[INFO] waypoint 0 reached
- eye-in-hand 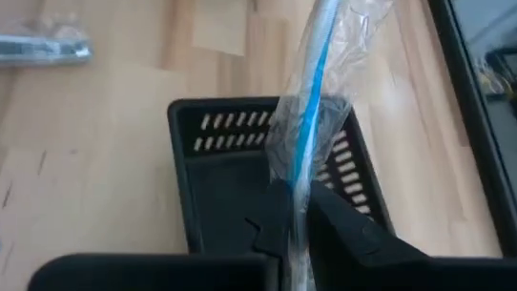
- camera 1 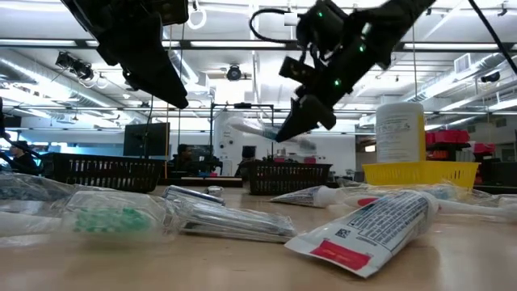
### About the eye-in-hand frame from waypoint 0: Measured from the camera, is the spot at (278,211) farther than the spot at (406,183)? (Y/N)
N

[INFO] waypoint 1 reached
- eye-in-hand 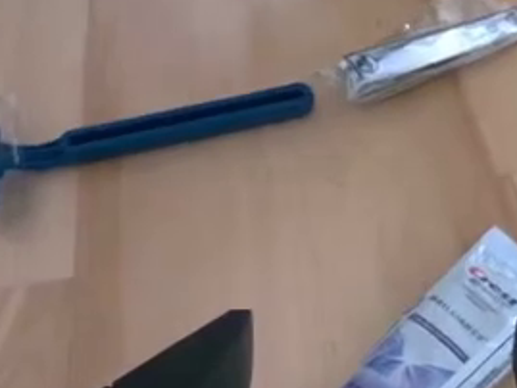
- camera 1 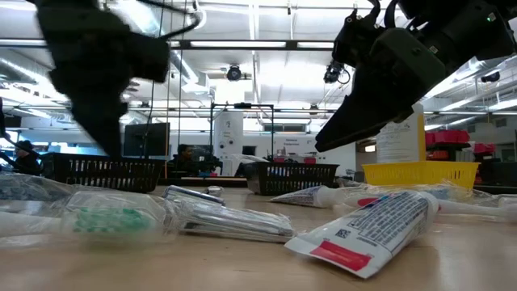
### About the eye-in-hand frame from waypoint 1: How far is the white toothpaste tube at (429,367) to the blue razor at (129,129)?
12.8 centimeters

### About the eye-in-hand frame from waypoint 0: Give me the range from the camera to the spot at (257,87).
23.7 centimeters

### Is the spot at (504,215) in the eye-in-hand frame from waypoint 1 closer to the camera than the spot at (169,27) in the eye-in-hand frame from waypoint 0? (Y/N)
Y

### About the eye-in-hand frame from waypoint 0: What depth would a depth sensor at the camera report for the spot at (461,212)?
27.4 centimeters

